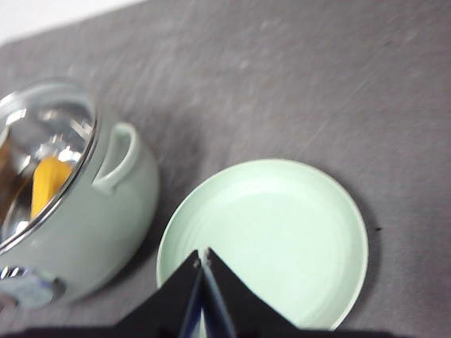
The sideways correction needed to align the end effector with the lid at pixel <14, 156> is 24.4cm left.
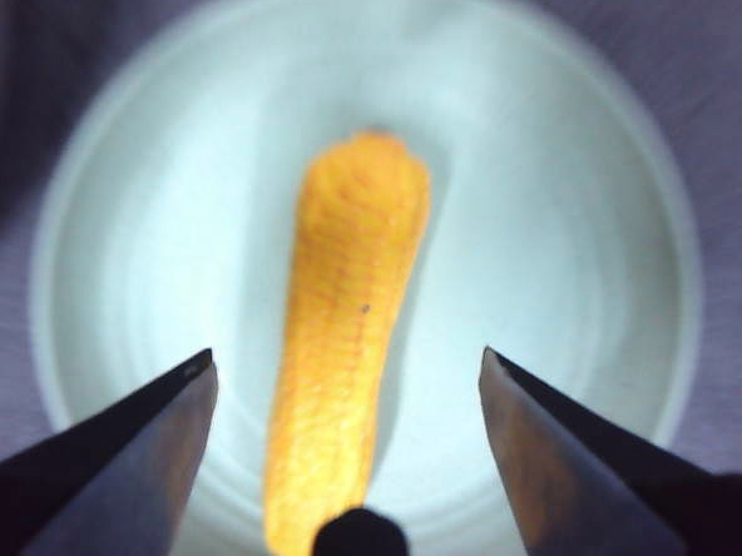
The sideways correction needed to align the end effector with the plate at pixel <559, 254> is 7.1cm right.
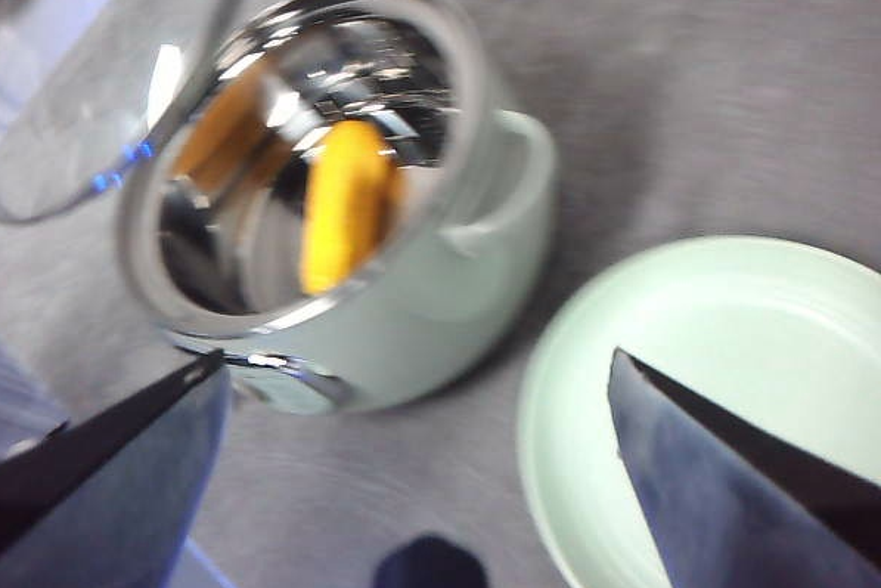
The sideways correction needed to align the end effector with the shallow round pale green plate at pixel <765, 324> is 17.3cm right.
